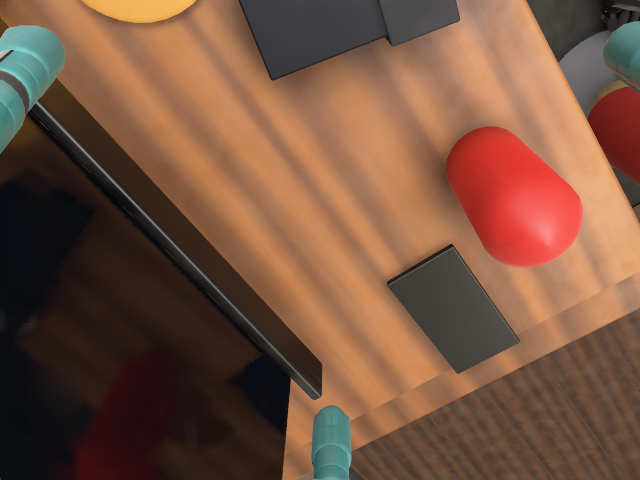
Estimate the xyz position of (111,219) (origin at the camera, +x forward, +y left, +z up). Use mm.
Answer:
(324, 126, 12)

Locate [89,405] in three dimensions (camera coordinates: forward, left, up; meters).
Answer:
(0.236, 0.101, -0.073)

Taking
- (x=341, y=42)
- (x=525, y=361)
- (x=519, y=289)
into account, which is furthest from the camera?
(x=525, y=361)

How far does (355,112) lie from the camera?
0.46 meters

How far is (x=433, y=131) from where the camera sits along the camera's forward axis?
462mm

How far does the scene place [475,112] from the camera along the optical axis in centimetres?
45.4

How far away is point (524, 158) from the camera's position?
385 mm

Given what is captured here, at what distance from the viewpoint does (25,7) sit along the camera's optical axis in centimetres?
42.0

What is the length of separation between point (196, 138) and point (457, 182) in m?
0.23

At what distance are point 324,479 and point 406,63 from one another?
1.131 ft

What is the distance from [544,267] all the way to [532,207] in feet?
0.66

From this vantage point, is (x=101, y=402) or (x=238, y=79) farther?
(x=238, y=79)

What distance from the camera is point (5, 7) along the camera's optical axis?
421mm

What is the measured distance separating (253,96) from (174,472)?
0.991ft

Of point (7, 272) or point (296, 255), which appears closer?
point (7, 272)

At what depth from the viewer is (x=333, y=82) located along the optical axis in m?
0.44

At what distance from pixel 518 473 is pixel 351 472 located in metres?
0.58

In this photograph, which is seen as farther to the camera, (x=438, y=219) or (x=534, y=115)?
(x=438, y=219)

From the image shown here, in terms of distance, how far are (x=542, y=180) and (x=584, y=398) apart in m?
1.63

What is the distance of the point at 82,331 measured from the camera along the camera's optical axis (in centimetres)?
25.6

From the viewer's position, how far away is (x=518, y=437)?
1.80 metres

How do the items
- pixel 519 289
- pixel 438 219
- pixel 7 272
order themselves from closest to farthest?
pixel 7 272 < pixel 438 219 < pixel 519 289

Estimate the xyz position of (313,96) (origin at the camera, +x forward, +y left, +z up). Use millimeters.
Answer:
(450, 5, 120)
